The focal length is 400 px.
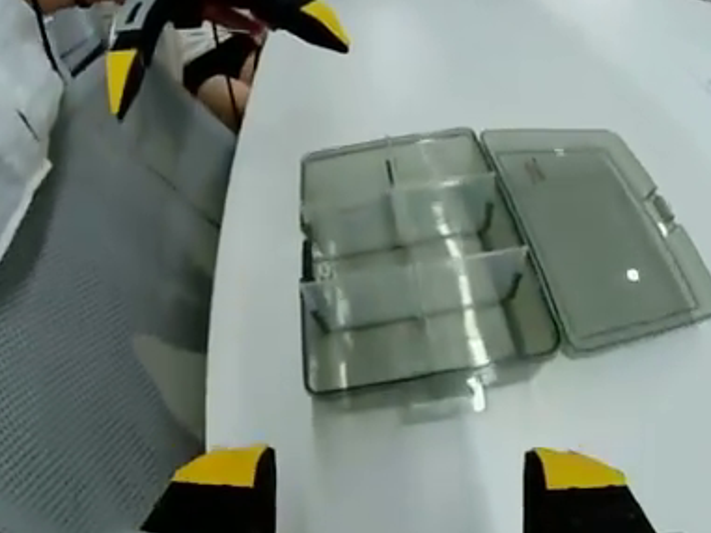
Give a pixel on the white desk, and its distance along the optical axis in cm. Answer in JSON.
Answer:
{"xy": [418, 45], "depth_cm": 42.8}

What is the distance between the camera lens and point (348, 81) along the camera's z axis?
400mm

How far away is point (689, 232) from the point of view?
218mm

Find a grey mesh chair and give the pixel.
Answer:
(84, 382)

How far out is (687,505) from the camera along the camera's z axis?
0.125 meters

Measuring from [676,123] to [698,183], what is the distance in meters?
0.094

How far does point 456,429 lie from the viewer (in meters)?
0.186

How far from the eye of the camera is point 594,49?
15.09 inches

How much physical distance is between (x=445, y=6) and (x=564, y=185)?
0.447m

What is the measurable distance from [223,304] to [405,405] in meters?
0.140

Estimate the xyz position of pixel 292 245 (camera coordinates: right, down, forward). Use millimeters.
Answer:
(-45, -15, 278)

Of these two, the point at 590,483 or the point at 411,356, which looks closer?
the point at 590,483

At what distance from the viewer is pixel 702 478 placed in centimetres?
13.0

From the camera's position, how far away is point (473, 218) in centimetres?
24.6

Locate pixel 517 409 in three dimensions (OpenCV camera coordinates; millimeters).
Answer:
(84, 75, 185)

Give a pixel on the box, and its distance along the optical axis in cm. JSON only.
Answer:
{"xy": [409, 278], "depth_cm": 19.7}

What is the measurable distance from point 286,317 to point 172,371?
0.086 metres

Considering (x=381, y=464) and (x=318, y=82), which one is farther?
(x=318, y=82)

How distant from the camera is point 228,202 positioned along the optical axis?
317 millimetres

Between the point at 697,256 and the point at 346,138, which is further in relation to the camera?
the point at 346,138
